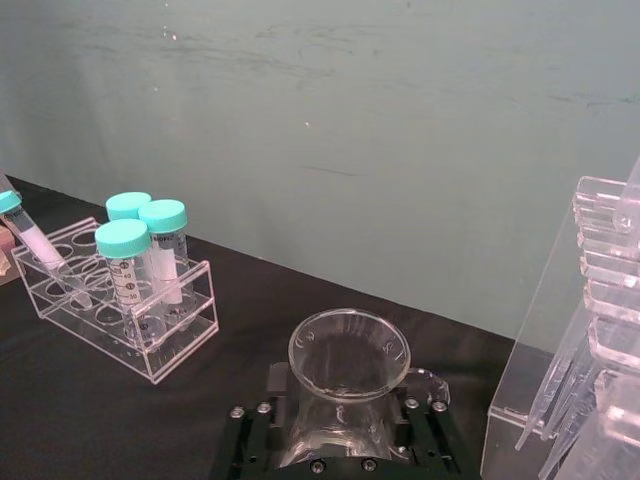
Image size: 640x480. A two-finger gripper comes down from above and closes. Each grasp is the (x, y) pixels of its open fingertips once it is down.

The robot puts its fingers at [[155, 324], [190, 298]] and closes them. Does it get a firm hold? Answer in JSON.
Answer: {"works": false, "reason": "too_narrow"}

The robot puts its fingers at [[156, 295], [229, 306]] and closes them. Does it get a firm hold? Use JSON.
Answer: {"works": true}

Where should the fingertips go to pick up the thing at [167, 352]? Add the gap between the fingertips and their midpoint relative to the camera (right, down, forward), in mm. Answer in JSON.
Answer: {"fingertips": [[129, 346], [210, 282]], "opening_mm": 87, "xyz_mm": [-116, 56, 314]}

